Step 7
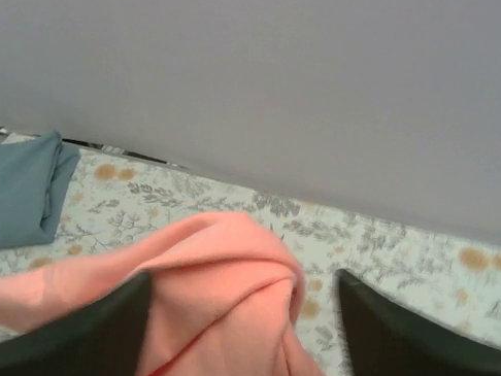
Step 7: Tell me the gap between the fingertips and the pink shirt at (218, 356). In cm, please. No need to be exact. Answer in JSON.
{"value_cm": 3}
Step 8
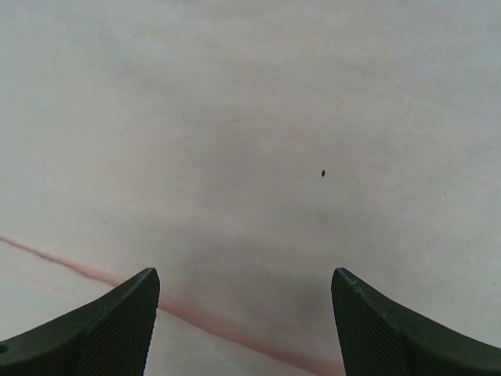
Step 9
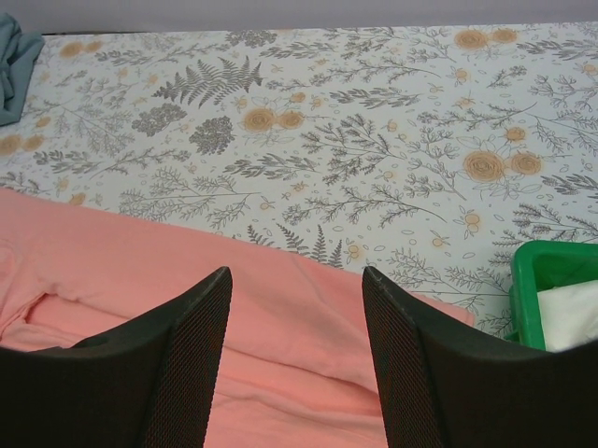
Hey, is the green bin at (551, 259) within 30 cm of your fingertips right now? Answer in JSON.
{"value": true}
